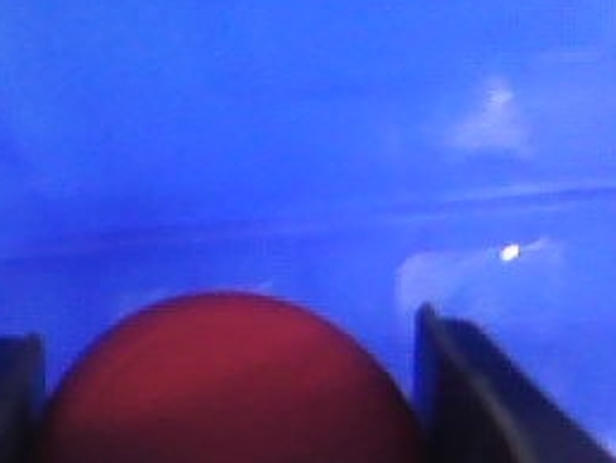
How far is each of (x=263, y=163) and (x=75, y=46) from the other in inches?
2.09

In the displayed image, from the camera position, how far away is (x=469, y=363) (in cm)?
10.5

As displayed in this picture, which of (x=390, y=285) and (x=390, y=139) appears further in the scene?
(x=390, y=285)

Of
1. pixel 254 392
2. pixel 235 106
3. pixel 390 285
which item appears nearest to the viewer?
pixel 254 392

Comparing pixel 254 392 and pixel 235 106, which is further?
pixel 235 106

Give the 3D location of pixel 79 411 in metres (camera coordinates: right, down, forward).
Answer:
(-0.021, 0.017, 0.110)

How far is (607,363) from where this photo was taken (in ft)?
0.76

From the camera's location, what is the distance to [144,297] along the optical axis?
0.24m

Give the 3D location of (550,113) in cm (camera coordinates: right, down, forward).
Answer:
(4.1, -2.0, 20.5)

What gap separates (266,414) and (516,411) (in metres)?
0.03

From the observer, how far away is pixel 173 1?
162 mm

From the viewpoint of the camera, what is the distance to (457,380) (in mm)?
103

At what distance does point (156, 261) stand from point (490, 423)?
150mm

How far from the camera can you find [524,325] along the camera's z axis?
23.4 cm

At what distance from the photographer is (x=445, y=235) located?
0.785 ft

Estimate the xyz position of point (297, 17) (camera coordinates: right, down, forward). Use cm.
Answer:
(-0.1, -3.1, 16.9)

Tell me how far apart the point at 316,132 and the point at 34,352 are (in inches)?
4.04

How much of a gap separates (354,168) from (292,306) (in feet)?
0.33

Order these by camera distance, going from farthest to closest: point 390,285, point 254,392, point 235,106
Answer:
point 390,285 → point 235,106 → point 254,392

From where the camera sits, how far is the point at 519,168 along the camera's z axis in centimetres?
22.5

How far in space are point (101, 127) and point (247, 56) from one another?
1.26 inches

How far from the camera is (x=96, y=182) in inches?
8.45
